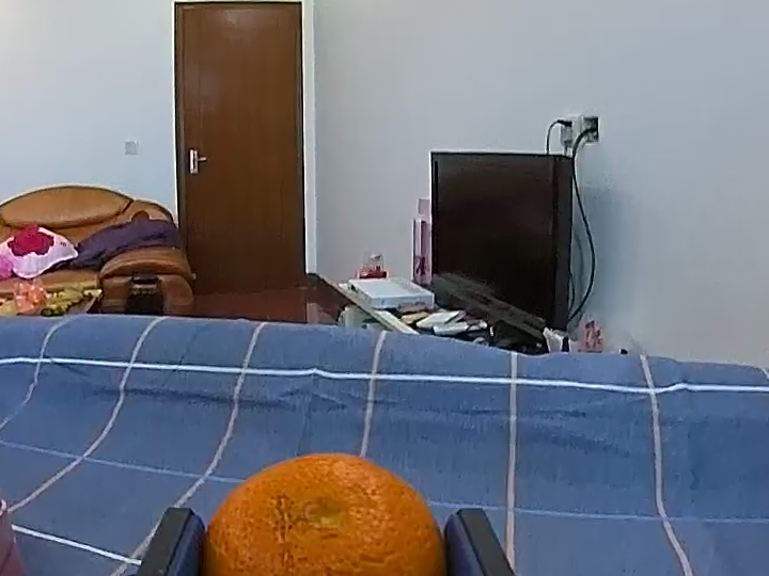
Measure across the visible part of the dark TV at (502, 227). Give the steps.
True size ~ 42.3 cm
Edges: (502, 153), (502, 301)
Apparent size = 301 - 153 = 148 px
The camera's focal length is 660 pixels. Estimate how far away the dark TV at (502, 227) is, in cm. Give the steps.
Distance = focal length * true size / apparent size = 660 * 42.3 / 148 = 188.6 cm
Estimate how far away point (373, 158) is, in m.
3.237
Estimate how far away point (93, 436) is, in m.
0.432
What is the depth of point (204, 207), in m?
4.338
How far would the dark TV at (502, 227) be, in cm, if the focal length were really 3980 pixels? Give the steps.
Distance = focal length * true size / apparent size = 3980 * 42.3 / 148 = 1137.5 cm
